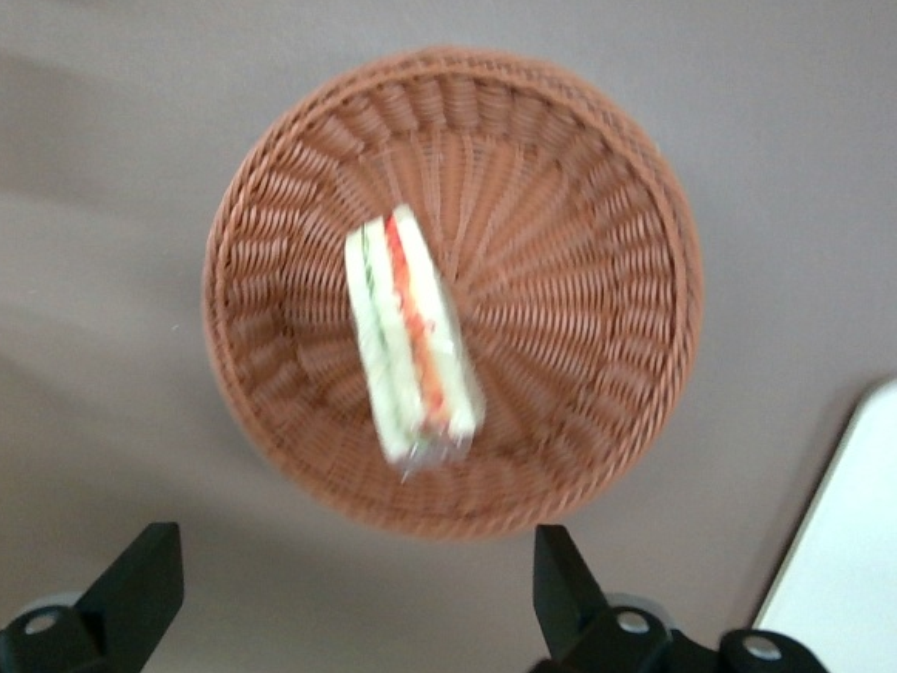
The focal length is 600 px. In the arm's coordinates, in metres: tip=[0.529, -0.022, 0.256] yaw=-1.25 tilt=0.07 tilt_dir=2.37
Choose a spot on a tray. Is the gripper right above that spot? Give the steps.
Tray: pixel (854, 582)
Spot straight below the gripper: (398, 389)
Gap right in the image ≈ 0.320 m
Gap up in the image ≈ -0.179 m
Image right, in the arm's axes = (cos(yaw), sin(yaw)) = (cos(-1.25), sin(-1.25)) = (0.315, -0.949)
Image up, in the arm's axes = (-sin(yaw), cos(yaw)) = (0.949, 0.315)
Move = gap right * image right + gap up * image up = 0.320 * (0.315, -0.949) + (-0.179) * (0.949, 0.315) = (-0.069, -0.360) m
Target = tip + move = (0.529, -0.022) + (-0.069, -0.360) = (0.460, -0.382) m
Distance to move = sqrt((-0.069)^2 + (-0.360)^2) = 0.367 m
Lined up (within 0.02 m)? 0.367 >= 0.02, so no
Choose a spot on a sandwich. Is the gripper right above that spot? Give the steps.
Sandwich: pixel (411, 341)
Spot straight below the gripper: (398, 389)
Gap right in the image ≈ 0.005 m
Gap up in the image ≈ 0.022 m
Image right, in the arm's axes = (cos(yaw), sin(yaw)) = (cos(-1.25), sin(-1.25)) = (0.315, -0.949)
Image up, in the arm's axes = (-sin(yaw), cos(yaw)) = (0.949, 0.315)
Move = gap right * image right + gap up * image up = 0.005 * (0.315, -0.949) + 0.022 * (0.949, 0.315) = (0.022, 0.002) m
Target = tip + move = (0.529, -0.022) + (0.022, 0.002) = (0.551, -0.020) m
Distance to move = sqrt(0.022^2 + 0.002^2) = 0.022 m
Lined up (within 0.02 m)? 0.022 >= 0.02, so no
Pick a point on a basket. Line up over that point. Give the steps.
Basket: pixel (588, 241)
Spot straight below the gripper: (398, 389)
Gap right in the image ≈ 0.113 m
Gap up in the image ≈ 0.069 m
Image right, in the arm's axes = (cos(yaw), sin(yaw)) = (cos(-1.25), sin(-1.25)) = (0.315, -0.949)
Image up, in the arm's axes = (-sin(yaw), cos(yaw)) = (0.949, 0.315)
Move = gap right * image right + gap up * image up = 0.113 * (0.315, -0.949) + 0.069 * (0.949, 0.315) = (0.101, -0.086) m
Target = tip + move = (0.529, -0.022) + (0.101, -0.086) = (0.630, -0.108) m
Distance to move = sqrt(0.101^2 + (-0.086)^2) = 0.133 m
Lined up to begin with (within 0.02 m)? 0.133 >= 0.02, so no
